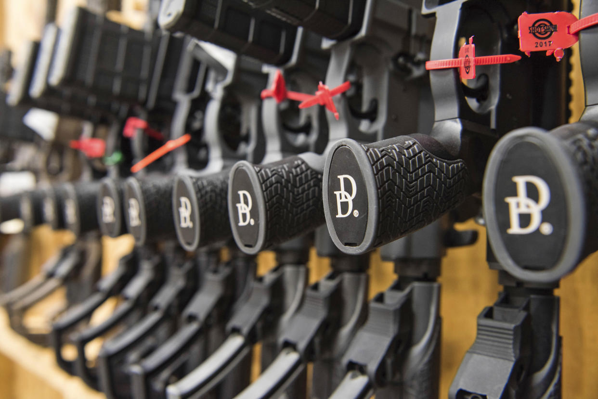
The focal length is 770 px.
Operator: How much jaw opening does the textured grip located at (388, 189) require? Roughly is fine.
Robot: ~46 mm
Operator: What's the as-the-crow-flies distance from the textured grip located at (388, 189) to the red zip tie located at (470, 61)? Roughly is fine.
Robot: ~94 mm
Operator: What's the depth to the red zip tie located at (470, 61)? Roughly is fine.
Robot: ~399 mm
